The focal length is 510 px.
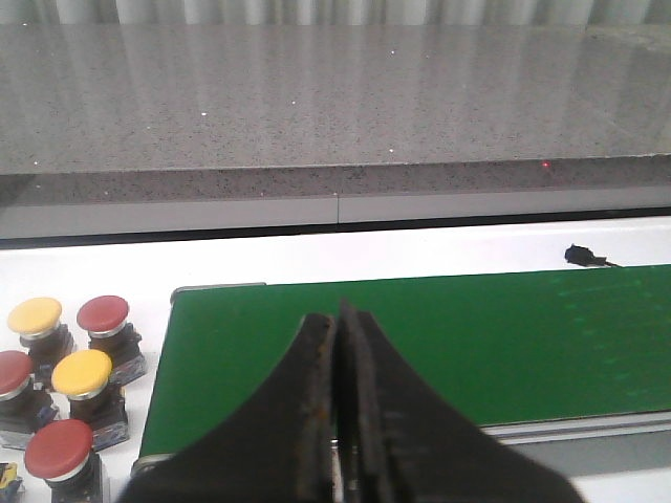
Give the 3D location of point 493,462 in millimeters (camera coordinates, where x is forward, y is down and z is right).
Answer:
(62, 28, 19)

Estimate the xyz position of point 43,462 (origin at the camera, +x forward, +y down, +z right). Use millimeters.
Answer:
(307, 139, -174)

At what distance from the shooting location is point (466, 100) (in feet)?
2.413

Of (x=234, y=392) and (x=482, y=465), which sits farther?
(x=234, y=392)

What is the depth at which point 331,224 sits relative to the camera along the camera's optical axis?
2.083ft

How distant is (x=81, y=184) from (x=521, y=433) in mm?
486

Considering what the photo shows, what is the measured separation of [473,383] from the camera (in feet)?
1.203

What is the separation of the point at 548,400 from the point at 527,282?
12.3 cm

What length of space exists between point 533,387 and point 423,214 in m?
0.303

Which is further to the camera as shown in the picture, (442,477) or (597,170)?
(597,170)

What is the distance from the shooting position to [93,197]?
56.8cm

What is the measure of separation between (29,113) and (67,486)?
0.518m

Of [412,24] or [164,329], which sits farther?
[412,24]

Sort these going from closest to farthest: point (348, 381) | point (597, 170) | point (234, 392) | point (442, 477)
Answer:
1. point (442, 477)
2. point (348, 381)
3. point (234, 392)
4. point (597, 170)

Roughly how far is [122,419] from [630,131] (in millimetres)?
654

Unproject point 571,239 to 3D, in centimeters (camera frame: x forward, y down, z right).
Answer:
(62.7, 1.4, 28.5)

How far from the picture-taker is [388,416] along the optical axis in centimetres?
7.4

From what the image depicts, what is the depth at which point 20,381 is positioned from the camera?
360 mm

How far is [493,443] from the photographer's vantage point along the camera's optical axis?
0.066m

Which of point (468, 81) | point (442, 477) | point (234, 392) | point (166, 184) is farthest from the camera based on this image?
point (468, 81)

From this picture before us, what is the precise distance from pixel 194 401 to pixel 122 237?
0.324m

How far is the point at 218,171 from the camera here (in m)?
0.563

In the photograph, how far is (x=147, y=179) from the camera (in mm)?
561
